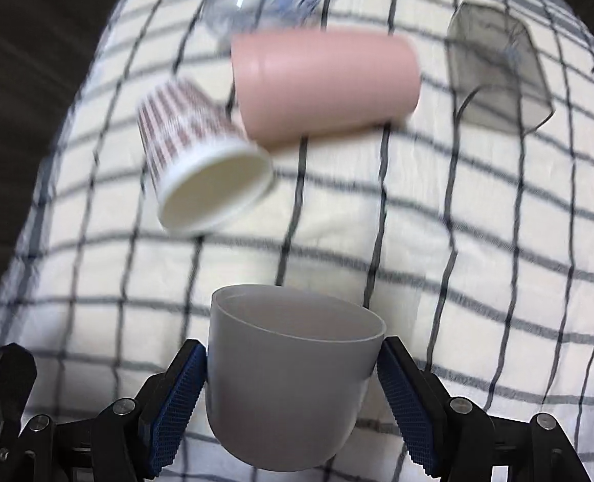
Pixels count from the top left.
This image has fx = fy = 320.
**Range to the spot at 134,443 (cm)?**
6.0 centimeters

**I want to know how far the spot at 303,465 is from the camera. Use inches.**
3.7 inches

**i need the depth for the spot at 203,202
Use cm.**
18.2 centimeters

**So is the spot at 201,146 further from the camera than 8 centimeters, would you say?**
Yes

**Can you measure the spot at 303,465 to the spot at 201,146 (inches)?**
5.9 inches

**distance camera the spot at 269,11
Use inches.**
6.7 inches

